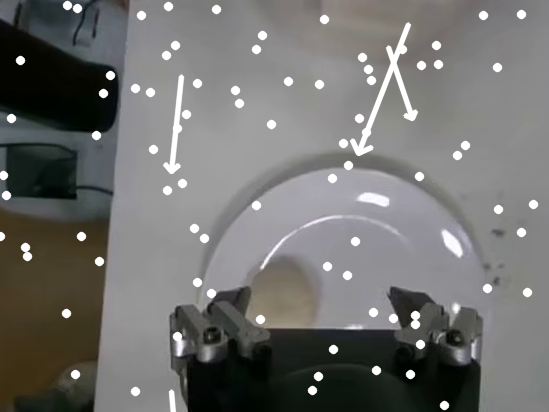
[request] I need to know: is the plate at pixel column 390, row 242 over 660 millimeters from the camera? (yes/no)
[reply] no
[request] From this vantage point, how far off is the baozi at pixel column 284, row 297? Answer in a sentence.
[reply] In camera coordinates, the baozi at pixel column 284, row 297 has a depth of 404 millimeters.
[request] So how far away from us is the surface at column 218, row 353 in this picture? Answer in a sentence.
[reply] The surface at column 218, row 353 has a depth from the camera of 144 millimeters.
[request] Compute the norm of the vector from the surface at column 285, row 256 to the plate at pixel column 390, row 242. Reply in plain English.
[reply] Straight-line distance, the surface at column 285, row 256 to the plate at pixel column 390, row 242: 119 millimeters.
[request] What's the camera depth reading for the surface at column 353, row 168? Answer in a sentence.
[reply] The range from the camera to the surface at column 353, row 168 is 421 millimeters.
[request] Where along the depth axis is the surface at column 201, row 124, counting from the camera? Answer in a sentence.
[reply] Seen from the camera, the surface at column 201, row 124 lies at a depth of 428 millimeters.
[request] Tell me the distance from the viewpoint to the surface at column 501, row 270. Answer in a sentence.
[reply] The z-distance from the camera to the surface at column 501, row 270 is 413 millimeters.
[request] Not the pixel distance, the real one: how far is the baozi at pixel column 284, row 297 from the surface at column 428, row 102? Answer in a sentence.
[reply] The Euclidean distance from the baozi at pixel column 284, row 297 to the surface at column 428, row 102 measures 280 millimeters.
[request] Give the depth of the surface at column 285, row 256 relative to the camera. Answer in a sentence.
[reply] The depth of the surface at column 285, row 256 is 407 millimeters.
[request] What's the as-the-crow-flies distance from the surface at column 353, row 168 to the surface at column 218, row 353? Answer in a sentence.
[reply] The Euclidean distance from the surface at column 353, row 168 to the surface at column 218, row 353 measures 315 millimeters.
